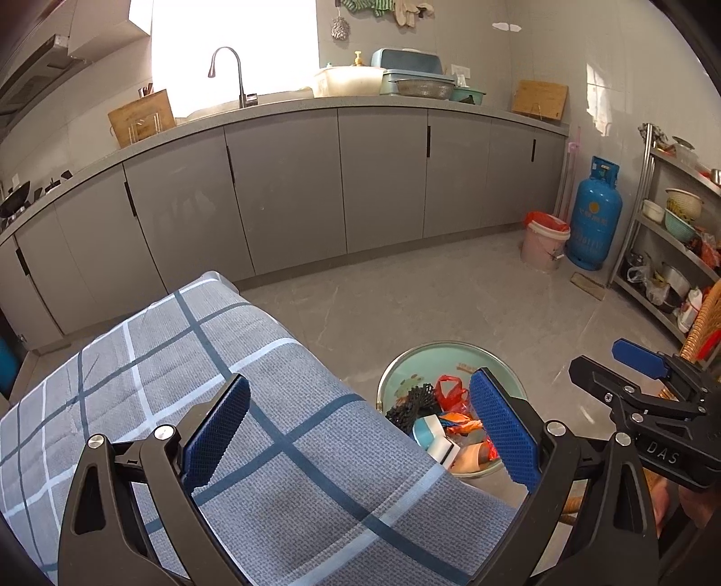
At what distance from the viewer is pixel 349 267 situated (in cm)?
132.5

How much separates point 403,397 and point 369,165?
36.57 inches

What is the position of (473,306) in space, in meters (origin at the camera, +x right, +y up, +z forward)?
(0.478, -0.042, 1.076)

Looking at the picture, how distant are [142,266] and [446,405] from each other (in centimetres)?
121.0

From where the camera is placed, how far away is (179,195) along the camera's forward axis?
33.20 inches

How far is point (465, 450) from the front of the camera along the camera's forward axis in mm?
331

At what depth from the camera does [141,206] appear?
79.2cm

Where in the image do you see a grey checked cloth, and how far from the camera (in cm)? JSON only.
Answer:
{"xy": [189, 361], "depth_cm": 27.6}

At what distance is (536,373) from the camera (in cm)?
78.8

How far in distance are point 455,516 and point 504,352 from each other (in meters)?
0.863

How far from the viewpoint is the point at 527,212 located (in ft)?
5.064

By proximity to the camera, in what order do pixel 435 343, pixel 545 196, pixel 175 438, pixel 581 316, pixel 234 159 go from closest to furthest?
pixel 175 438, pixel 435 343, pixel 234 159, pixel 581 316, pixel 545 196

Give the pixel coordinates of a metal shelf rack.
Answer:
[659, 229]

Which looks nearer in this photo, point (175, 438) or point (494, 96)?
point (175, 438)

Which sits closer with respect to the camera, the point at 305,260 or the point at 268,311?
the point at 268,311

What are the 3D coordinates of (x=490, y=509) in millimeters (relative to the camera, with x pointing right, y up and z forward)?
(102, -164, 149)

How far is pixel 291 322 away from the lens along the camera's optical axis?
1.053 metres

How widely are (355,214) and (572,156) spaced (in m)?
1.506

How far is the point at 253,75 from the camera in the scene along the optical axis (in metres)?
1.052
